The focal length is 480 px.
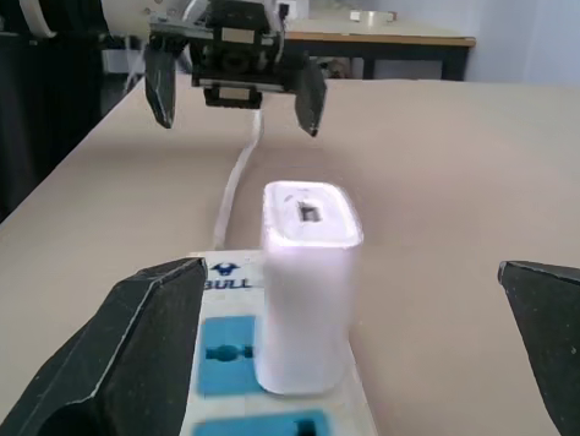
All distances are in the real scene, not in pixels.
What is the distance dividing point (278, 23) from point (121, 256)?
0.164 meters

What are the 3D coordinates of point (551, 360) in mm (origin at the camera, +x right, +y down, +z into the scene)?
(46, 25, 82)

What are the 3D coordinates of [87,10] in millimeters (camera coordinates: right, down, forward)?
(-149, -153, 364)

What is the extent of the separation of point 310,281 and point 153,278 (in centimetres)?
6.7

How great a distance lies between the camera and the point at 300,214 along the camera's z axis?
0.499 feet

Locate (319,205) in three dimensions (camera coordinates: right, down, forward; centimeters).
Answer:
(1.0, -0.4, 16.0)

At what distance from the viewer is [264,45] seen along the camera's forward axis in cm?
27.5

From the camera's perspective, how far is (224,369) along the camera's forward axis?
0.170 meters

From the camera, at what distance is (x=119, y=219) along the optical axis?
303 mm

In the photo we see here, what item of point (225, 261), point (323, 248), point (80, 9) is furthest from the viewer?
point (80, 9)

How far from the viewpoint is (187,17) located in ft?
0.960

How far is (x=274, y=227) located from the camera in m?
0.145

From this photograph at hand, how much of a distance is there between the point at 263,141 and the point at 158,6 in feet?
0.450

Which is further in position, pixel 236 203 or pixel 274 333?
pixel 236 203

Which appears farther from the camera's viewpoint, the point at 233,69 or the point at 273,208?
the point at 233,69

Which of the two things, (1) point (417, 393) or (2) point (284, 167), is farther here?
(2) point (284, 167)

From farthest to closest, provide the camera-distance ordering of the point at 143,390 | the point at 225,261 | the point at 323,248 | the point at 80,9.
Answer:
1. the point at 80,9
2. the point at 225,261
3. the point at 323,248
4. the point at 143,390

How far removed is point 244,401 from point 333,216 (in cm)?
6.7

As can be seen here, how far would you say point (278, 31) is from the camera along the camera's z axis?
0.940 ft

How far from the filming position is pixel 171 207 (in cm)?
31.7

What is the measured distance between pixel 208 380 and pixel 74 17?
0.317 meters

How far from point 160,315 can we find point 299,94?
24.8cm

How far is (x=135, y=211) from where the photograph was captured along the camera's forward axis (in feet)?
1.028
